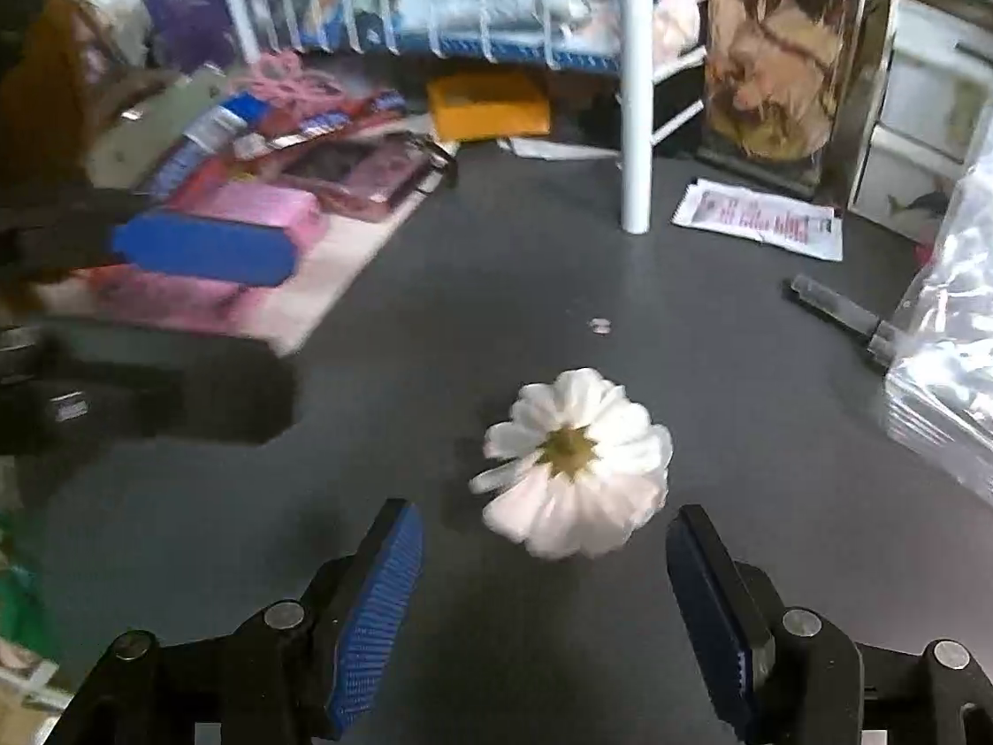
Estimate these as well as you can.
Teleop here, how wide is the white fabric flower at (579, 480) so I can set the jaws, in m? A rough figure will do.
0.05 m.

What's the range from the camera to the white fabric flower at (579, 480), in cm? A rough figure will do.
14 cm.

